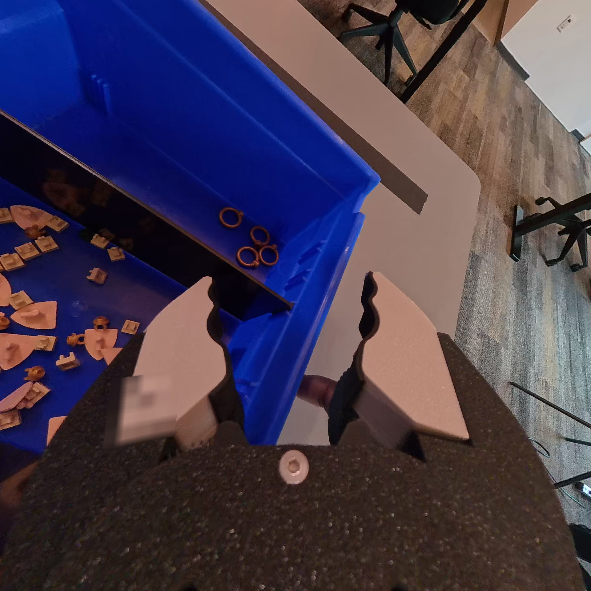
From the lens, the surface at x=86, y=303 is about 6 in away.
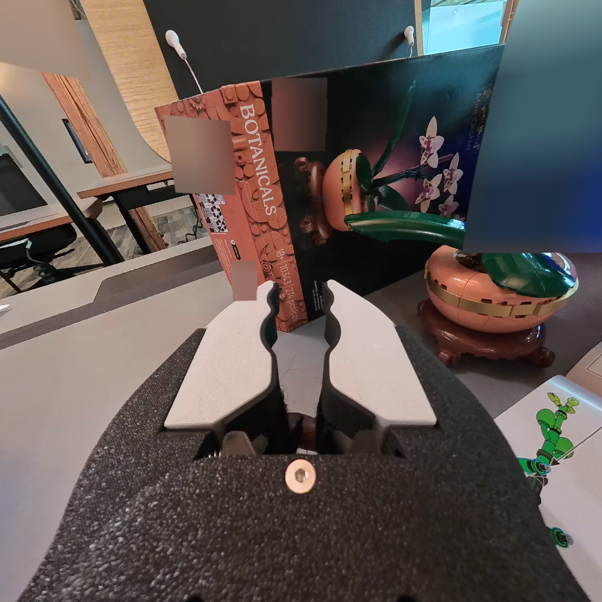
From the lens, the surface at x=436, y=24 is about 153 in away.
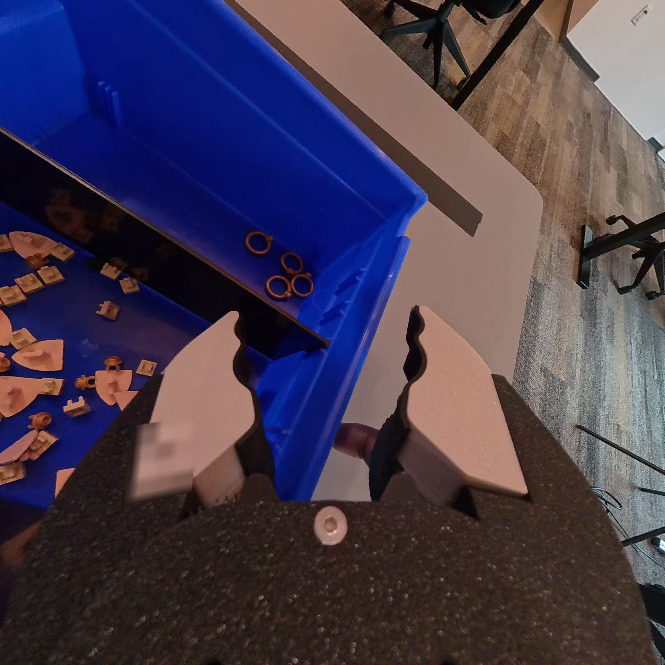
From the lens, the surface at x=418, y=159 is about 13 in away.
